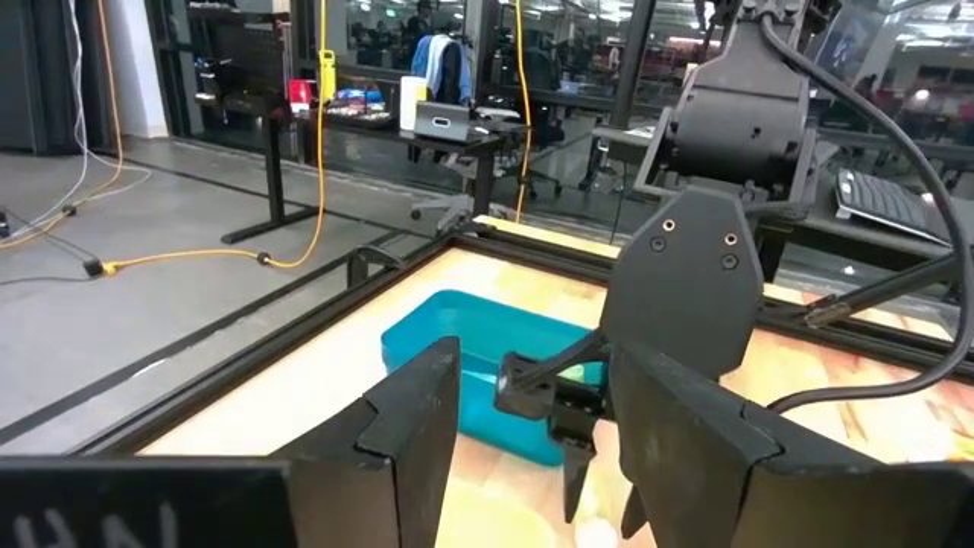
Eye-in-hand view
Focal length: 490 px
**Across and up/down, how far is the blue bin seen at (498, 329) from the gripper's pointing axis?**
Left by 0.4 centimetres and down by 16.8 centimetres.

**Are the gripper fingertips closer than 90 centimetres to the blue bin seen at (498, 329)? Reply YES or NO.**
YES.

